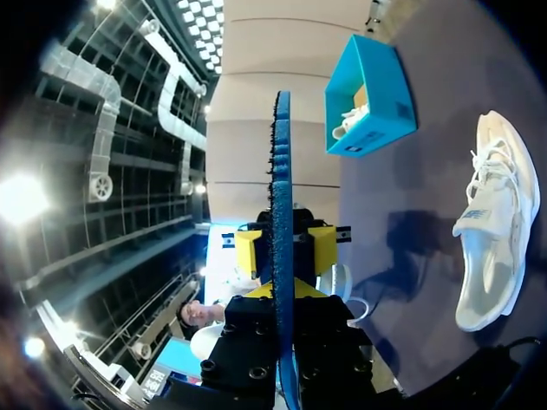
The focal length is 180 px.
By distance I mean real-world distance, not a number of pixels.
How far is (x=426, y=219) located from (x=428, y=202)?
39 millimetres

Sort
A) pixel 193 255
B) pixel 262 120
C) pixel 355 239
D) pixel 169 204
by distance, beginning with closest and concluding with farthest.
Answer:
pixel 355 239, pixel 262 120, pixel 169 204, pixel 193 255

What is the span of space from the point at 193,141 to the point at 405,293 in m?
8.193

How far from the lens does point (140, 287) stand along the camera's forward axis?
484.9 cm

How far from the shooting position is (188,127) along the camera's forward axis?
6396mm

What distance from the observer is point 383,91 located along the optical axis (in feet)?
0.996

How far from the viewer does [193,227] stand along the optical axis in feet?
25.813

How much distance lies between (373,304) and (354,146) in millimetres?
530

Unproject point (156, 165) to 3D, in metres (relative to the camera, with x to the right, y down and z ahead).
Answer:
(-4.373, -1.506, 5.687)

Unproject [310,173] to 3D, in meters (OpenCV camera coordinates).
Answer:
(0.388, -0.330, 1.872)

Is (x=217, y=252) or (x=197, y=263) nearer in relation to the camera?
(x=217, y=252)

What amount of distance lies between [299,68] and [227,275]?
250.3cm

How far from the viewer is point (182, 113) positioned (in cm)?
594.2

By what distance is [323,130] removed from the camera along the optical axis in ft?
5.622

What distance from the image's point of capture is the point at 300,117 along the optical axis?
1.686 meters

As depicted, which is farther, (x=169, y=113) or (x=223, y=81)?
(x=169, y=113)

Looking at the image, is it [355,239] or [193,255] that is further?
[193,255]

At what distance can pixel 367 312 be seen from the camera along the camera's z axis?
481 millimetres

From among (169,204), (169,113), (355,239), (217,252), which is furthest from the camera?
(169,204)

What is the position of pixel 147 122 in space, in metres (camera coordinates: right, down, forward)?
(-4.394, -2.862, 4.748)

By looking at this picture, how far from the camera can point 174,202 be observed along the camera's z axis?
702.0 centimetres

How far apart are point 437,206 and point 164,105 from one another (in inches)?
276.70

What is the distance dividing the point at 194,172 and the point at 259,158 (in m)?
6.768
